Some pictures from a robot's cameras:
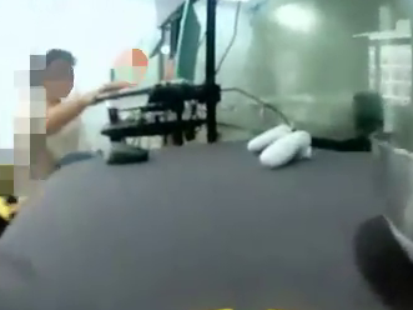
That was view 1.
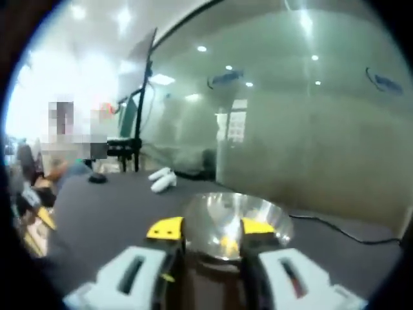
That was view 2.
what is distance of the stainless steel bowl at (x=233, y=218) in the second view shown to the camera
About 252 millimetres from the camera.
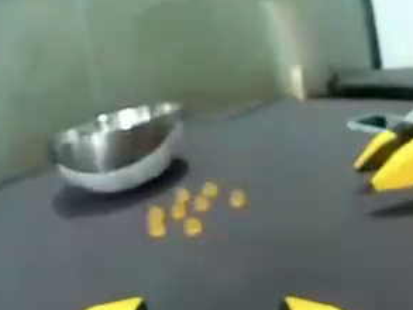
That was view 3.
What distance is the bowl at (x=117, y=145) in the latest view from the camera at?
303 millimetres, roughly.
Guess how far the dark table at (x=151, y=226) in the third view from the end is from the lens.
246 millimetres or so.
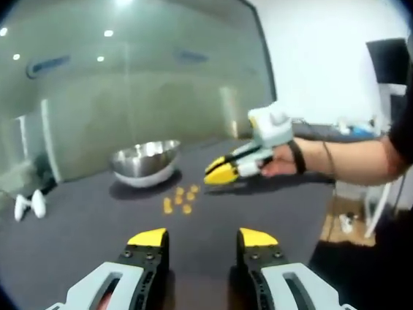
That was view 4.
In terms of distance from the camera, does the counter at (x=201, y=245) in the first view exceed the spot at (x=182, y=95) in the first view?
Nope
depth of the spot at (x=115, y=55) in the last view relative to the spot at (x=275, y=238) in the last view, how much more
Estimated 345 millimetres.
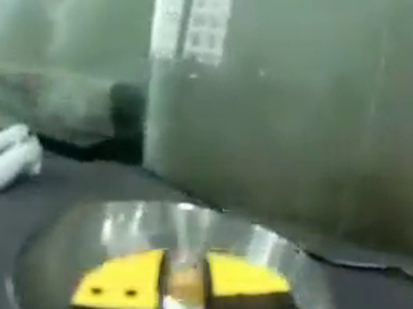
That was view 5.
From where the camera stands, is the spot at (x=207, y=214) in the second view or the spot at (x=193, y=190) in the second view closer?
The spot at (x=207, y=214) in the second view.
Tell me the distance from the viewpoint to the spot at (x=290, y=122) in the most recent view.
494 millimetres or so.
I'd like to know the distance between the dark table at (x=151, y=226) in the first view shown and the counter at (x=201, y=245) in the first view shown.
Looks like 64 millimetres.
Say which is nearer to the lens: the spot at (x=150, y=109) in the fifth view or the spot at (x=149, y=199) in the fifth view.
The spot at (x=149, y=199) in the fifth view is closer to the camera.
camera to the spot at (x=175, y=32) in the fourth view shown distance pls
Around 667 millimetres.
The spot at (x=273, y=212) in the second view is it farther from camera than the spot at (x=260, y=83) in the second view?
Nope
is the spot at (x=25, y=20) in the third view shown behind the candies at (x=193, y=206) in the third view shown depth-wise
Yep
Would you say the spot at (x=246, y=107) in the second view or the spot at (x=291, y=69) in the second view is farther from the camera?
I think the spot at (x=246, y=107) in the second view.
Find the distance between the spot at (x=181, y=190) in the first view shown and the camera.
Around 343 millimetres.
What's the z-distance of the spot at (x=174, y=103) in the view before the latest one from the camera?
Depth: 751 millimetres.
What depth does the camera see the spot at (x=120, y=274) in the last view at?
94 millimetres or so.
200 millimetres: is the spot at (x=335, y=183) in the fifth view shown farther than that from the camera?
Yep
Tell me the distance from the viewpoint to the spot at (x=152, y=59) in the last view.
The camera is 625 millimetres from the spot at (x=152, y=59) in the last view.
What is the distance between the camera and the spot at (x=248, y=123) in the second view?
Roughly 545 millimetres from the viewpoint.
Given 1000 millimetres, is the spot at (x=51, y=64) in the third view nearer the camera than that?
Yep
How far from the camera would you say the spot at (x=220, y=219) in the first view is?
I'd estimate 251 millimetres.
